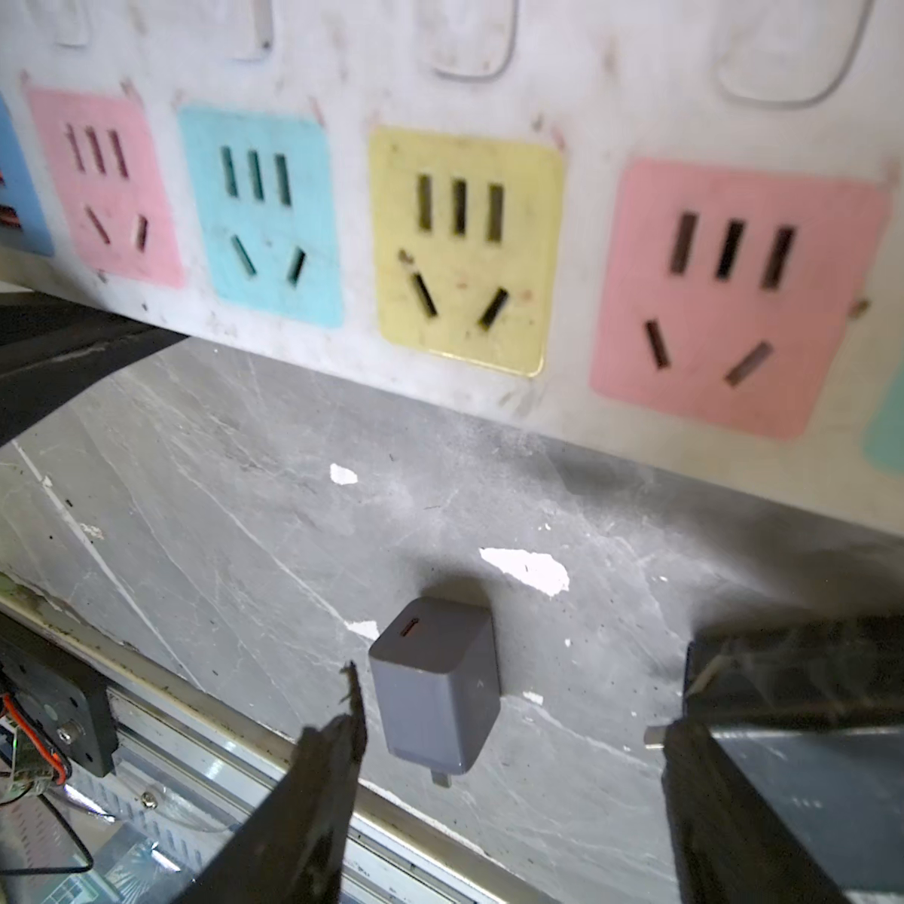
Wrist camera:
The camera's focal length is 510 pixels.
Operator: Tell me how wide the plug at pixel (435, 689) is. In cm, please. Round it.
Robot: 4 cm
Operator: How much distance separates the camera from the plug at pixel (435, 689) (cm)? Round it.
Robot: 13 cm
